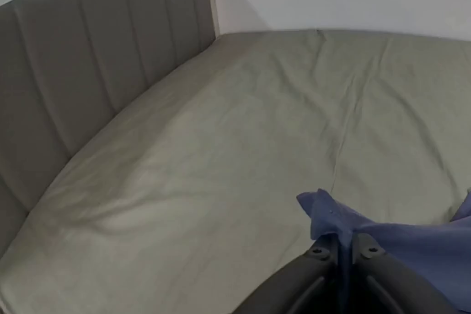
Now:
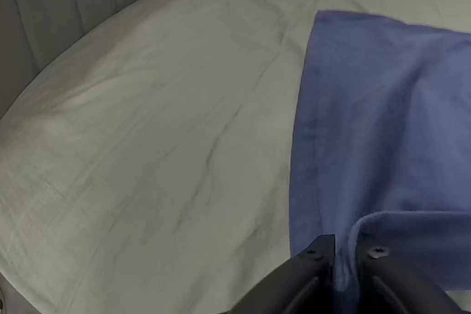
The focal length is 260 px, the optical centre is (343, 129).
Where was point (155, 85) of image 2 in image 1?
[205, 223]
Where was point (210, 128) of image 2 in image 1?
hidden
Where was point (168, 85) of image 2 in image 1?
[220, 225]
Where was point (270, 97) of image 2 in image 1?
hidden
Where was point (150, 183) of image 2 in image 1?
out of view
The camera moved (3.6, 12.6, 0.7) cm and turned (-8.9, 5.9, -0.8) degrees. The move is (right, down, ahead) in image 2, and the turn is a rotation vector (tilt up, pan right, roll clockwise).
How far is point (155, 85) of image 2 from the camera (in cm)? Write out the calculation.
In image 1: (205, 223)
Lens distortion: too large to triangulate
Estimated depth ≈ 27.0 cm
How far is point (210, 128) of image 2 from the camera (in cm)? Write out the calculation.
In image 1: hidden, so can't triangulate
Estimated depth ≈ 22.9 cm
